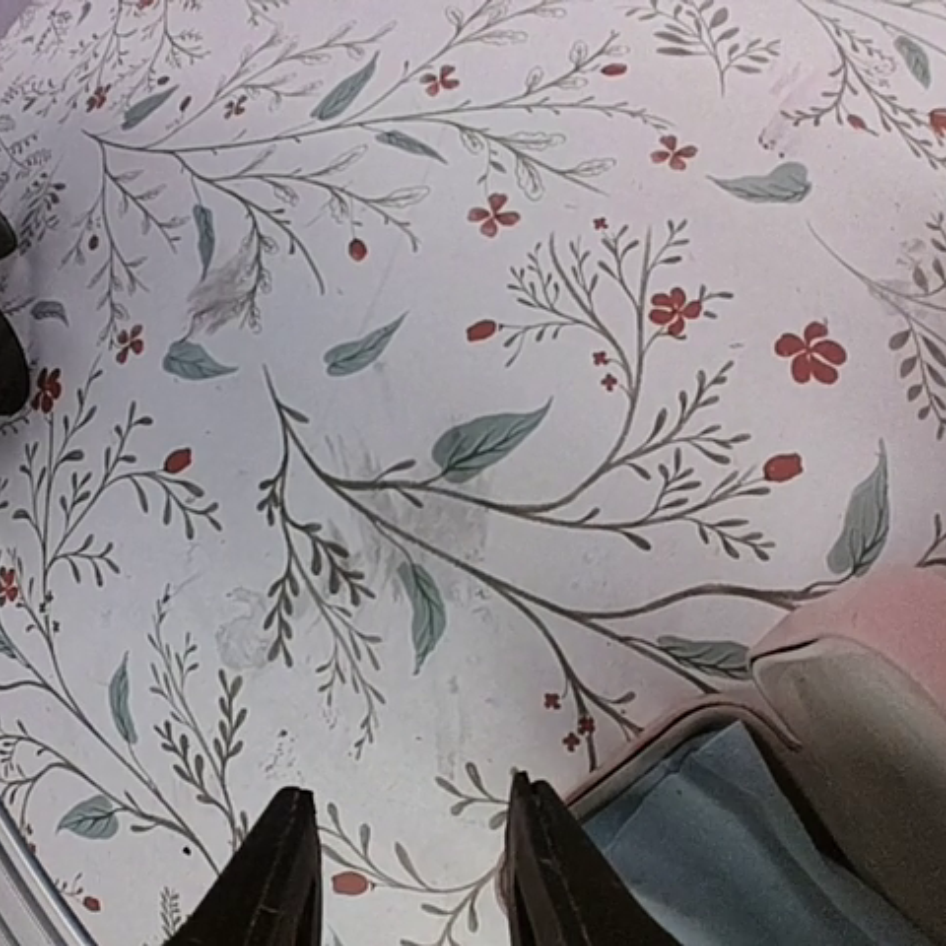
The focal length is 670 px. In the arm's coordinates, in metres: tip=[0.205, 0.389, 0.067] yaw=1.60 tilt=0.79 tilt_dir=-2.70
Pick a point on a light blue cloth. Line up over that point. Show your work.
Light blue cloth: at (704, 838)
Where the gripper would land: (507, 753)
Error right in the image ≈ 0.044 m
Error up in the image ≈ -0.018 m
Image right, in the arm's axes = (cos(yaw), sin(yaw)) = (cos(1.60), sin(1.60)) = (-0.029, 1.000)
Image up, in the arm's axes = (-sin(yaw), cos(yaw)) = (-1.000, -0.029)
Move = error right · image right + error up · image up = 0.044 · (-0.029, 1.000) + (-0.018) · (-1.000, -0.029) = (0.017, 0.045) m
Target = tip + move = (0.205, 0.389) + (0.017, 0.045) = (0.222, 0.434) m
Distance to move = √(0.017² + 0.045²) = 0.048 m
Lined up before moving (within 0.02 m)? 0.048 ≥ 0.02, so no
